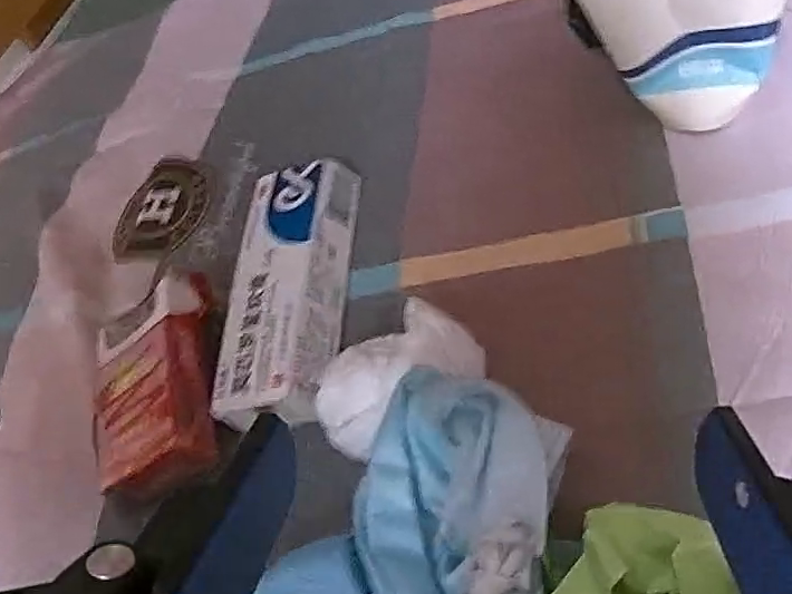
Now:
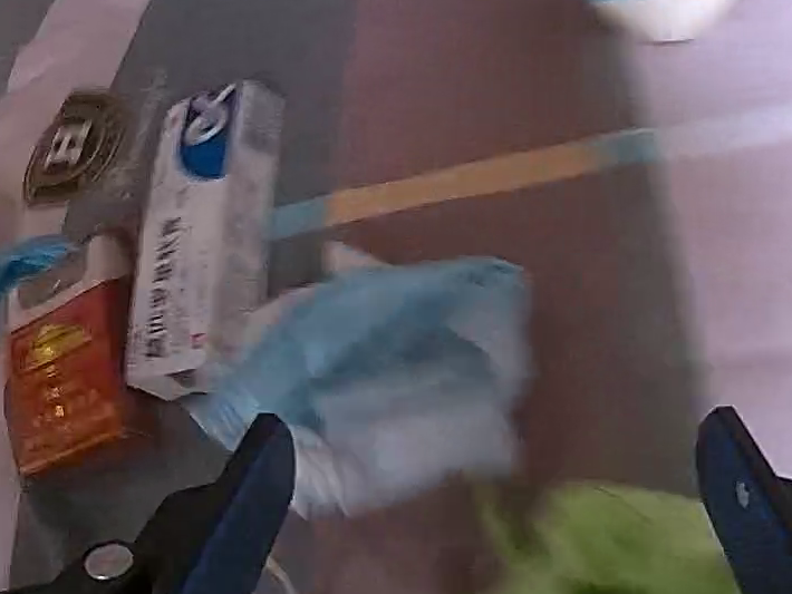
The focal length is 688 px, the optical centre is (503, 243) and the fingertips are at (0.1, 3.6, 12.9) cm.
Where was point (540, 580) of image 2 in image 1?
[572, 585]
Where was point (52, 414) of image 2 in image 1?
[126, 435]
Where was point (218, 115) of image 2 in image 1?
[303, 187]
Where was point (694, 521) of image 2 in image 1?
[705, 533]
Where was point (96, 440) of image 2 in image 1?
[157, 456]
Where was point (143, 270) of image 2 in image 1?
[232, 318]
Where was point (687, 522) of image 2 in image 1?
[702, 535]
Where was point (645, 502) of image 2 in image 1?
[669, 521]
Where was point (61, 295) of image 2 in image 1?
[137, 332]
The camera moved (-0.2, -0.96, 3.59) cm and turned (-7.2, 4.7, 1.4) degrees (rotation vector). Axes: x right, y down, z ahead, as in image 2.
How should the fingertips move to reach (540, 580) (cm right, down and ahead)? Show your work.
In image 1: (572, 585)
Lens distortion: large, but it has little effect on this depth
Corrected for the turn = (572, 585) rotated by (7.2, -4.7, -1.4) degrees = (520, 481)
Parallax in y = 481 - 580 = -99 px
Pixels from centre = 481 - 243 = 238 px
Depth = (focal length * move down - pixels from centre * move ahead) / parallax = (688 * (-0.96) - 238 * 3.59) / (-99) = (-660.48 - 854.42) / (-99) = -1514.9 / (-99) = 15.3 cm
Right of the camera ~ 0.9 cm
Down from the camera ~ 8.2 cm
From the fingertips = (right, down, depth) - fingertips = (0.9, 8.2, 15.3) - (0.1, 3.6, 12.9) = (0.8, 4.6, 2.4) cm
Between the fingers? no
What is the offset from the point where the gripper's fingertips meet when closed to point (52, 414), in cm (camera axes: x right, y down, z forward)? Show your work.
In image 1: (126, 435)
Lens distortion: large, but it has little effect on this depth
Corrected for the turn = (126, 435) rotated by (7.2, -4.7, -1.4) degrees = (65, 361)
Parallax in y = 361 - 414 = -53 px
Pixels from centre = 361 - 243 = 118 px
Depth = (focal length * move down - pixels from centre * move ahead) / parallax = (688 * (-0.96) - 118 * 3.59) / (-53) = (-660.48 - 423.62) / (-53) = -1084.1 / (-53) = 20.5 cm
Right of the camera ~ -16.4 cm
Down from the camera ~ 6.2 cm
From the fingertips = (right, down, depth) - fingertips = (-16.4, 6.2, 20.5) - (0.1, 3.6, 12.9) = (-16.5, 2.6, 7.6) cm
Between the fingers? no
